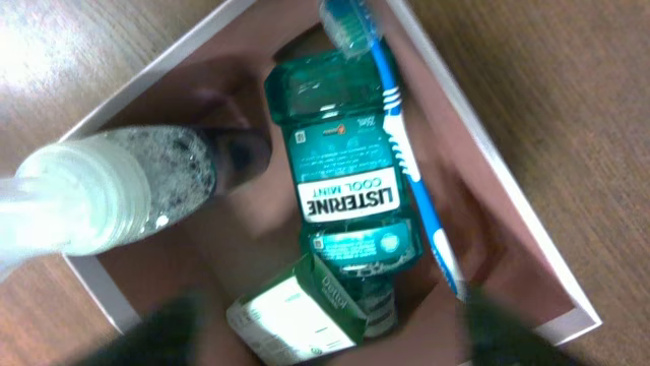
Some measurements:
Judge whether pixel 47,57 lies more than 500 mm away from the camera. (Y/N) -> N
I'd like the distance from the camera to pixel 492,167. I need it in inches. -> 5.3 in
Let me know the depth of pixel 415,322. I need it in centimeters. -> 20.6 cm
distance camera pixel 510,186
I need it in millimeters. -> 132 mm
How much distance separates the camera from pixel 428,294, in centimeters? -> 22.7 cm
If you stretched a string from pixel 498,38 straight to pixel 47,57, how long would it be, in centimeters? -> 31.6 cm
